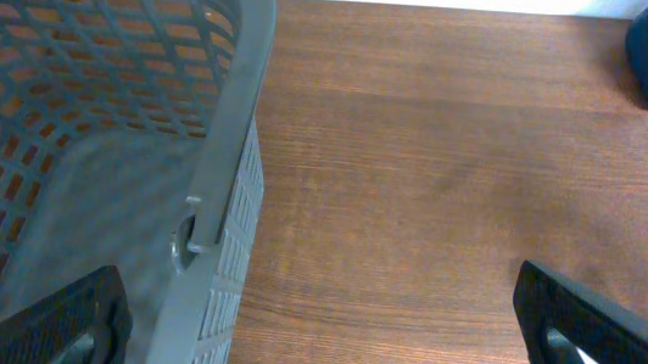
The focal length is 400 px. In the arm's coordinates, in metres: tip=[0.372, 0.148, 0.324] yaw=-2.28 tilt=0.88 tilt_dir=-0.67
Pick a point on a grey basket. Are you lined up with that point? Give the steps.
Grey basket: at (104, 22)
Spot straight below the gripper: (335, 316)
Error right in the picture ≈ -0.175 m
Error up in the picture ≈ 0.201 m
Picture right, in the arm's axes = (cos(yaw), sin(yaw)) = (cos(-2.28), sin(-2.28)) = (-0.651, -0.759)
Picture up, in the arm's axes = (-sin(yaw), cos(yaw)) = (0.759, -0.651)
Move = error right × picture right + error up × picture up = -0.175 × (-0.651, -0.759) + 0.201 × (0.759, -0.651) = (0.266, 0.002) m
New position = tip + move = (0.372, 0.148) + (0.266, 0.002) = (0.638, 0.150) m
Distance to move = √(0.266² + 0.002²) = 0.266 m
Lined up (within 0.02 m)? 0.266 ≥ 0.02, so no
